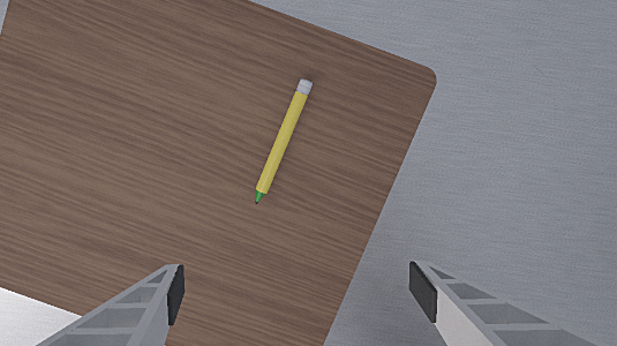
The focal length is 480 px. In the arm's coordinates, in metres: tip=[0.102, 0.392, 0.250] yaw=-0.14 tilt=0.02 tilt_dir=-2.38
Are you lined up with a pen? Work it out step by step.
Pen: pixel (283, 138)
Where the gripper would land: (279, 150)
Gap right in the picture ~ 0.003 m
Gap up in the picture ~ 0.009 m
Picture right, in the arm's axes = (cos(yaw), sin(yaw)) = (cos(-0.14), sin(-0.14)) = (0.990, -0.140)
Picture up, in the arm's axes = (-sin(yaw), cos(yaw)) = (0.140, 0.990)
Move = gap right * picture right + gap up * picture up = 0.003 * (0.990, -0.140) + 0.009 * (0.140, 0.990) = (0.004, 0.008) m
Target = tip + move = (0.102, 0.392) + (0.004, 0.008) = (0.106, 0.400) m
Distance to move = sqrt(0.004**2 + 0.008**2) = 0.009 m
Lined up (within 0.02 m)? 0.009 < 0.02, so yes
